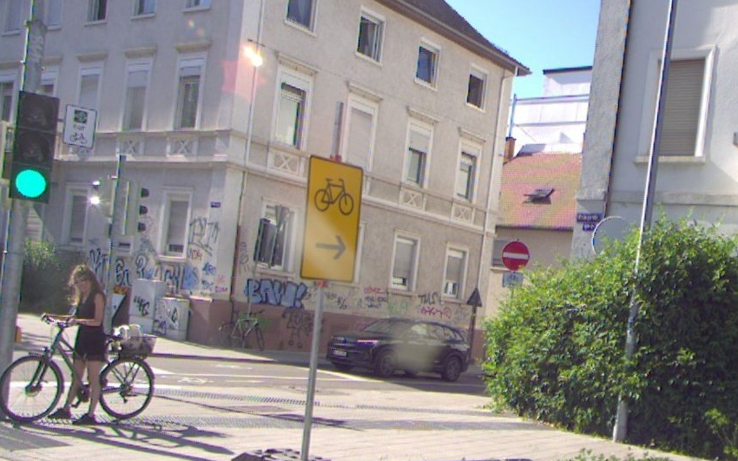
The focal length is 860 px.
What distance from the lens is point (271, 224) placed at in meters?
27.9

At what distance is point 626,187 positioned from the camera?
697 inches

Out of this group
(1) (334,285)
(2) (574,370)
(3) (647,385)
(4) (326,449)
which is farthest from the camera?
(2) (574,370)

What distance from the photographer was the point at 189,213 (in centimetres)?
2703

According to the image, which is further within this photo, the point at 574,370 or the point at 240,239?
the point at 240,239

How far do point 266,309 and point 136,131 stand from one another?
717cm

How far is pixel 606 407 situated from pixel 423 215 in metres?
20.1

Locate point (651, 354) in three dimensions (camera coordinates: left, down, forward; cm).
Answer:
(-400, 167, 1168)

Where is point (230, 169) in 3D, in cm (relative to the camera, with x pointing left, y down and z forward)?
(386, -159, 2614)

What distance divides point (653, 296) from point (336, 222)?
267 inches

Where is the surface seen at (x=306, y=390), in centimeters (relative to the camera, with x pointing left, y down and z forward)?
(130, 324, 1823)

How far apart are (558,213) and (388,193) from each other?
15225 millimetres

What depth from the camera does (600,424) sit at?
476 inches

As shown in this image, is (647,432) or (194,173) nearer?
(647,432)

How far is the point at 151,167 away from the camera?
28290 millimetres

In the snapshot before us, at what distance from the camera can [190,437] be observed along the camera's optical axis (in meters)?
9.82

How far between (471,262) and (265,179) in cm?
1024

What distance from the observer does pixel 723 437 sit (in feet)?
35.7

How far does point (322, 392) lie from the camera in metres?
18.4

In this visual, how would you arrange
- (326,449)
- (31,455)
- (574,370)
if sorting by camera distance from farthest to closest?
(574,370) → (326,449) → (31,455)

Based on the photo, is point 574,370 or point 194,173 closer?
point 574,370

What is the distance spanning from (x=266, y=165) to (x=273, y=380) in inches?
373

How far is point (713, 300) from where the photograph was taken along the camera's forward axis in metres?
11.5
